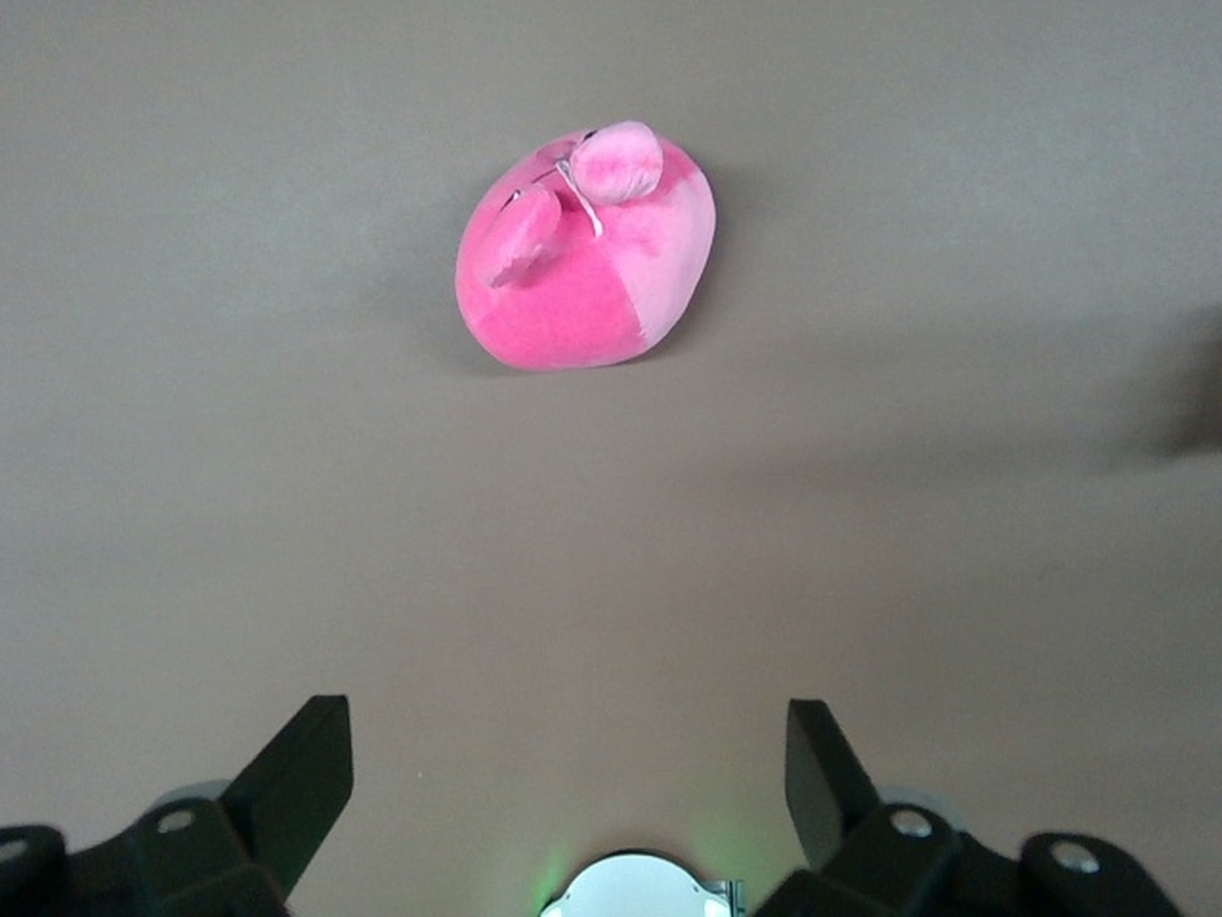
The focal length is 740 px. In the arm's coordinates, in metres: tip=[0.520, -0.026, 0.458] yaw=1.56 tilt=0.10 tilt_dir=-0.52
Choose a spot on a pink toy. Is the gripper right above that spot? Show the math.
Pink toy: at (583, 249)
Where the gripper would land: (630, 446)
Offset right in the image ≈ -0.024 m
Offset up in the image ≈ 0.143 m
Image right, in the arm's axes = (cos(yaw), sin(yaw)) = (cos(1.56), sin(1.56)) = (0.011, 1.000)
Image up, in the arm's axes = (-sin(yaw), cos(yaw)) = (-1.000, 0.011)
Move = offset right × image right + offset up × image up = -0.024 × (0.011, 1.000) + 0.143 × (-1.000, 0.011) = (-0.143, -0.022) m
Goal = tip + move = (0.520, -0.026) + (-0.143, -0.022) = (0.377, -0.048) m
Distance to move = √((-0.143)² + (-0.022)²) = 0.145 m
Lined up (within 0.02 m)? 0.145 ≥ 0.02, so no
